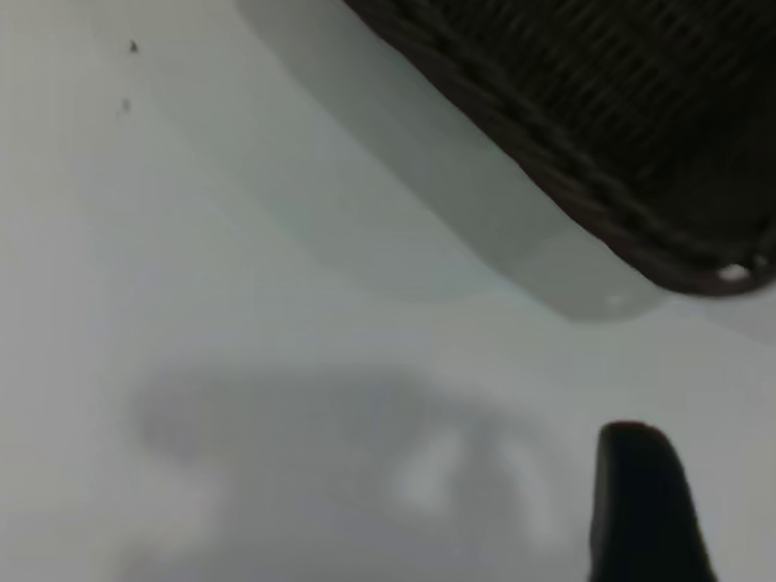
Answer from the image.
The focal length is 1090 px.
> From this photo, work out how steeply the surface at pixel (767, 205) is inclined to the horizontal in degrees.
about 72 degrees
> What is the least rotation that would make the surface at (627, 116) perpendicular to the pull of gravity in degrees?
about 12 degrees
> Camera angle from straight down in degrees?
about 9 degrees
